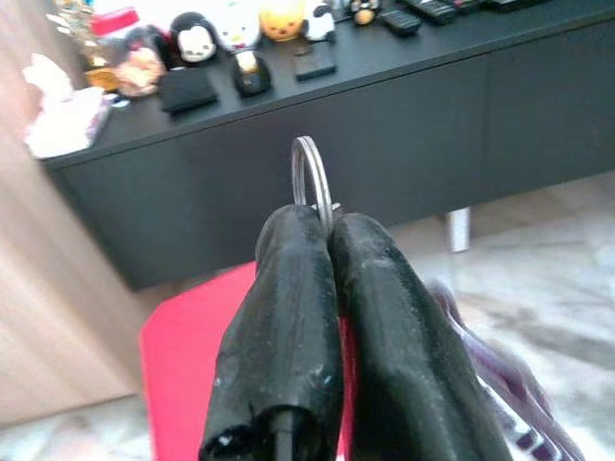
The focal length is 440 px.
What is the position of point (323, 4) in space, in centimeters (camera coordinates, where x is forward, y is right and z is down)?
(91.6, 3.2, -47.7)

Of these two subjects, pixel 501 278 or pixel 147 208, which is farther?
pixel 501 278

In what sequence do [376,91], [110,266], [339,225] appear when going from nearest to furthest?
[339,225] < [376,91] < [110,266]

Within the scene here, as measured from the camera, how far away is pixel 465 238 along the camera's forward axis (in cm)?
114.1

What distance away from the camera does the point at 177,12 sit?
40.10 inches

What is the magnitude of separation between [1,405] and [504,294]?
1119 mm

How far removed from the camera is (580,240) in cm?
111.7

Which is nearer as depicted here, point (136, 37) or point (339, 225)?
point (339, 225)

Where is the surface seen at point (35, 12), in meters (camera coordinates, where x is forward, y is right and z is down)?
(0.875, -0.562, -0.450)

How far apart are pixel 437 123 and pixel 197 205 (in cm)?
48.4

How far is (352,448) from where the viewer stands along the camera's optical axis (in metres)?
0.065

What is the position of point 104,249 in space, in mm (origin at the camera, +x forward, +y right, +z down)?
(899, -421, 38)

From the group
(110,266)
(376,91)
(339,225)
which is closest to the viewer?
(339,225)

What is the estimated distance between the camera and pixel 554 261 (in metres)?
1.085

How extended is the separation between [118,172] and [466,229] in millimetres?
820

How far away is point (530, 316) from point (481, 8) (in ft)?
2.154

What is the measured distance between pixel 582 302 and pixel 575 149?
33.8 cm

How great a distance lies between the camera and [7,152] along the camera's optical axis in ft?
2.288

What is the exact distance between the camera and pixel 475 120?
832mm

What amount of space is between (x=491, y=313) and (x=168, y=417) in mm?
776

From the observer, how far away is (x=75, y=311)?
2.547 feet

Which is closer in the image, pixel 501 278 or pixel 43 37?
pixel 43 37

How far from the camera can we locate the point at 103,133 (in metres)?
0.813
